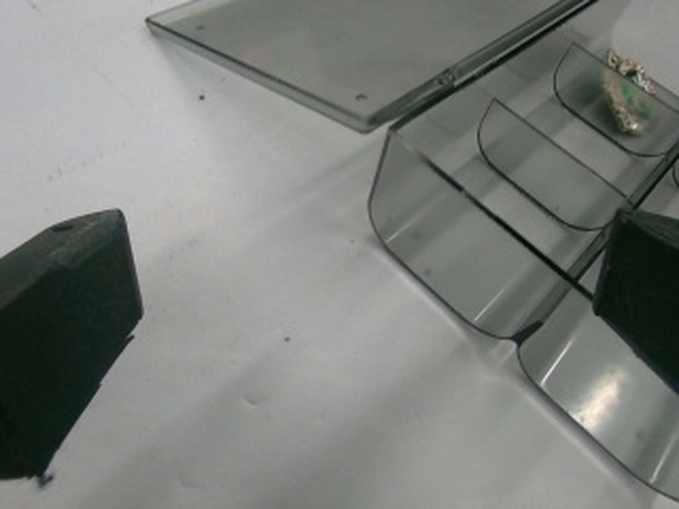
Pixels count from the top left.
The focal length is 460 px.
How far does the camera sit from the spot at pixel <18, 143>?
15.2 cm
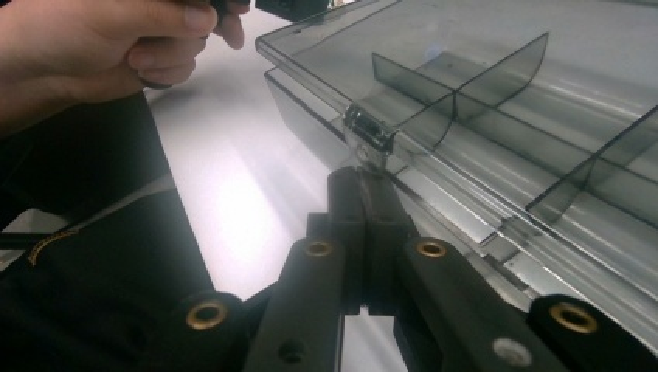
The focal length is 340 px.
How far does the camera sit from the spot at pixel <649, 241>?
10.9 cm
